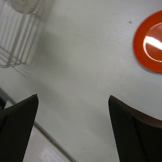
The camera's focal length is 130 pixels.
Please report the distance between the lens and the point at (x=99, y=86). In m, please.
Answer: 0.421 metres
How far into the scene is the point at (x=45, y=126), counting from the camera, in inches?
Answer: 20.7 inches
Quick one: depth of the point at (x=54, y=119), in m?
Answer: 0.503 metres
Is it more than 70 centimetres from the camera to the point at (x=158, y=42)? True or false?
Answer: False
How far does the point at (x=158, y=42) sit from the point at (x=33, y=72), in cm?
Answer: 44.7 centimetres
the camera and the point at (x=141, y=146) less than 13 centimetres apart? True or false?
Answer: True
